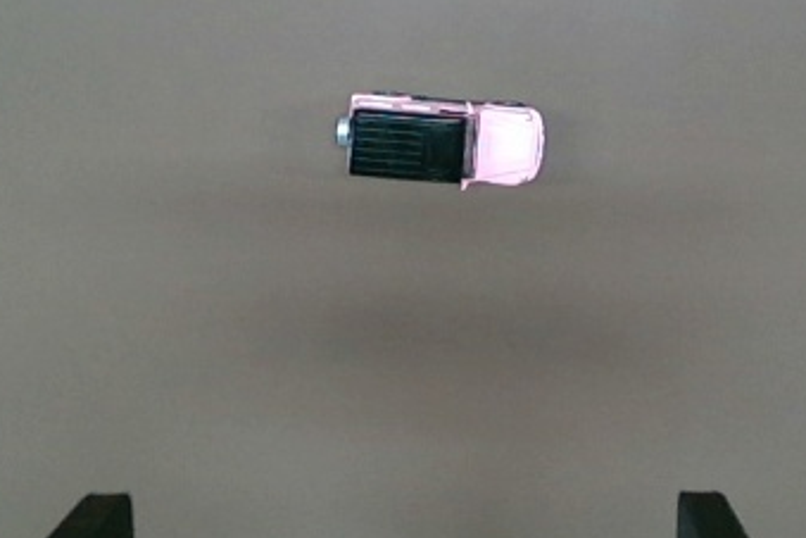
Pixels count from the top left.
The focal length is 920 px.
What's the along-axis gap between the gripper tips and the pink jeep toy at x=443, y=144? Give it in mm. 412mm
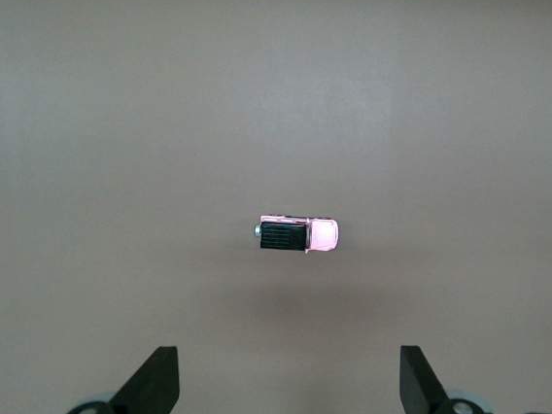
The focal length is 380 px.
What's the along-axis gap between the gripper tips and the jeep at x=297, y=236? Give it in mm. 420mm
